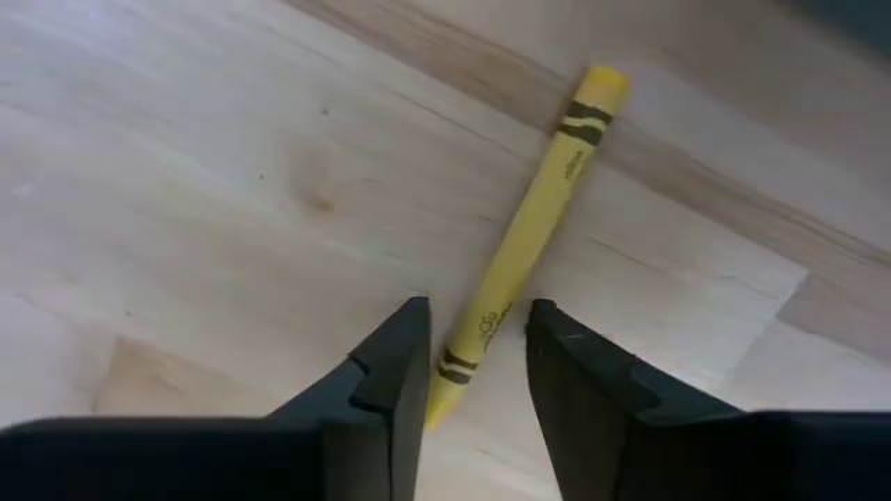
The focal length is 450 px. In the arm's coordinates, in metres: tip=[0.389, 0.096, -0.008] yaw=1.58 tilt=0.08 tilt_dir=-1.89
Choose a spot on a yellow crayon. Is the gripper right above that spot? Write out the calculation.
Yellow crayon: at (536, 223)
Going straight down, the gripper lands at: (485, 324)
Offset right in the picture ≈ 0.009 m
Offset up in the picture ≈ 0.026 m
Picture right, in the arm's axes = (cos(yaw), sin(yaw)) = (cos(1.58), sin(1.58)) = (-0.009, 1.000)
Picture up, in the arm's axes = (-sin(yaw), cos(yaw)) = (-1.000, -0.009)
Move = offset right · picture right + offset up · picture up = 0.009 · (-0.009, 1.000) + 0.026 · (-1.000, -0.009) = (-0.026, 0.009) m
Target = tip + move = (0.389, 0.096) + (-0.026, 0.009) = (0.363, 0.105) m
Length of the move = √((-0.026)² + 0.009²) = 0.028 m
Lined up (within 0.02 m)? 0.028 ≥ 0.02, so no
